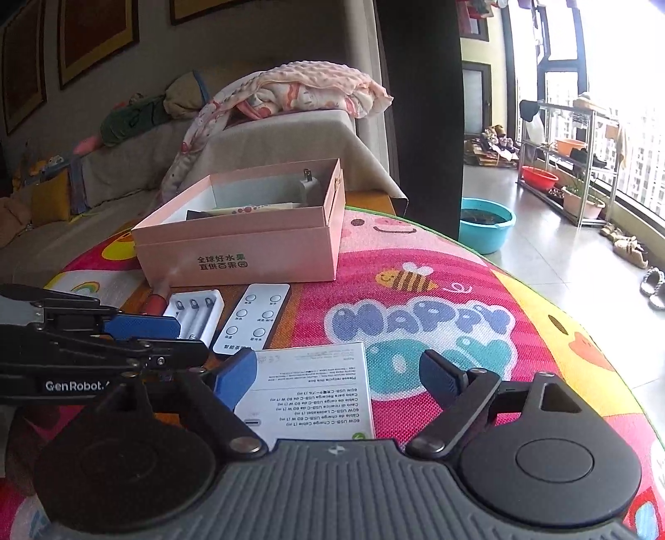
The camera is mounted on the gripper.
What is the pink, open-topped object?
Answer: A box
camera to pixel (x=121, y=385) distance pls
Answer: 7.3 cm
Distance of the carton at (x=316, y=395) relative to pixel (x=227, y=114)?
Answer: 53.5 cm
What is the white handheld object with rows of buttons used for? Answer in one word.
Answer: Controlling
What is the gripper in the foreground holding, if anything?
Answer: Nothing clearly held
Given the colourful play mat at (x=457, y=316) and the carton at (x=316, y=395), return the one closer to the camera.
Answer: the carton
